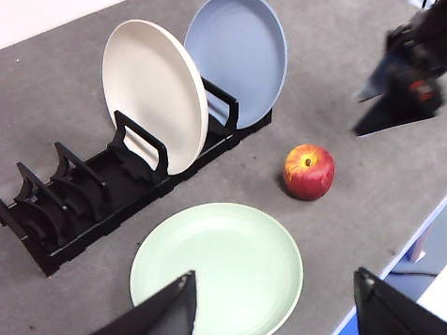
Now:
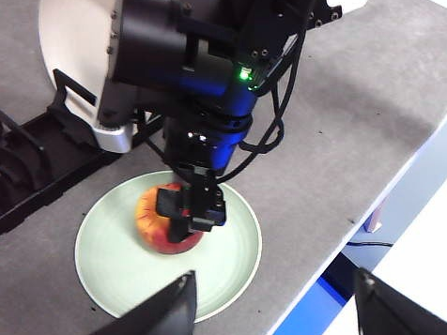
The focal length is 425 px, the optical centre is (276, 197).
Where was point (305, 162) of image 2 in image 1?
[346, 194]
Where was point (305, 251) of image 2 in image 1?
[346, 281]
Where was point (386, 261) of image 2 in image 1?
[430, 291]
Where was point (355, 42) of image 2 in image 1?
hidden
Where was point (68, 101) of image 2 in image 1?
[126, 139]
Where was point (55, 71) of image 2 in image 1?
[116, 113]
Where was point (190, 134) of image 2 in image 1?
moved
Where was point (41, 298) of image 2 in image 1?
[99, 323]
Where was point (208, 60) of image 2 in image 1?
moved
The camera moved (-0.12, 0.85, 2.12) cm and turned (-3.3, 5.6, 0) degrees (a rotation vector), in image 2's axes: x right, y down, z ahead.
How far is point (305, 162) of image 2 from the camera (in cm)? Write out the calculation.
Same point in image 1: (346, 194)
Lens distortion: small
Corrected for the turn = (346, 194) rotated by (3.3, -5.6, 0) degrees = (304, 170)
Disparity in y = 170 − 162 = 8 px, too small to triangulate
Depth by eye ≈ 60.3 cm
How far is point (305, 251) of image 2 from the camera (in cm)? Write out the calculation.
Same point in image 1: (346, 281)
Lens distortion: small
Corrected for the turn = (346, 281) rotated by (3.3, -5.6, 0) degrees = (303, 255)
Disparity in y = 255 − 251 = 4 px, too small to triangulate
Depth by eye ≈ 51.9 cm
